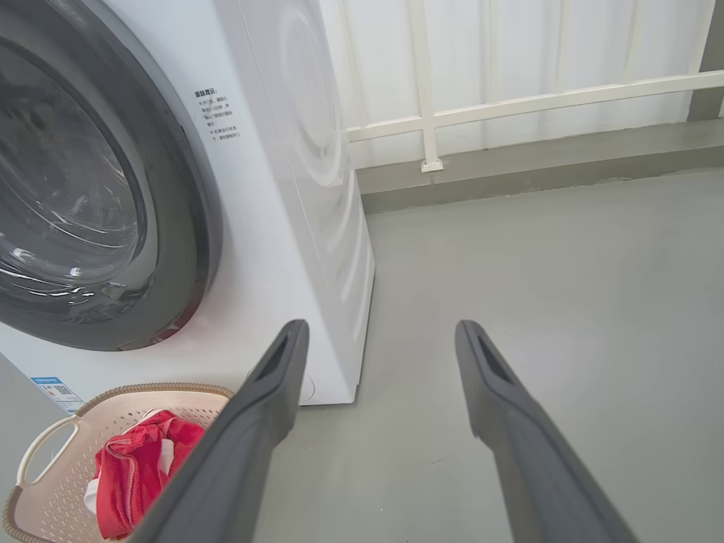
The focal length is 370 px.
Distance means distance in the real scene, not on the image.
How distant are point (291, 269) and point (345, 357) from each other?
0.650ft

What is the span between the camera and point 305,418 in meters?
0.645

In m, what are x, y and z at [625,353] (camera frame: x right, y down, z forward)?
(0.455, 0.141, 0.615)

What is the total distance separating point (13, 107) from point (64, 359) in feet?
1.371

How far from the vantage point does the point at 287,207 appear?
1.435 ft

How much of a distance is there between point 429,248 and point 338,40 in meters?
0.698

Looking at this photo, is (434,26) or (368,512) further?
(434,26)

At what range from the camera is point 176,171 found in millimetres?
381

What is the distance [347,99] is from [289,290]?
38.41 inches

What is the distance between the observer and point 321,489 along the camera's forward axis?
526 mm

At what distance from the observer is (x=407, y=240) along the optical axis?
111.5cm

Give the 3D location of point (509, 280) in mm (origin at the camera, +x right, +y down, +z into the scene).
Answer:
(343, 20, 858)

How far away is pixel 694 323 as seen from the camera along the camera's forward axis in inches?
24.92

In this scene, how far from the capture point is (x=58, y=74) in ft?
1.166

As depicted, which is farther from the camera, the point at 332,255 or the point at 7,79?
the point at 332,255

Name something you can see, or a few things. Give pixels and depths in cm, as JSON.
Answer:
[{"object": "low grey kerb", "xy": [566, 170], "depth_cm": 116.3}, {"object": "white railing", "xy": [566, 93], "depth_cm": 118.5}]

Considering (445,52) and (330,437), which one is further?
(445,52)

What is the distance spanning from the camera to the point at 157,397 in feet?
1.916
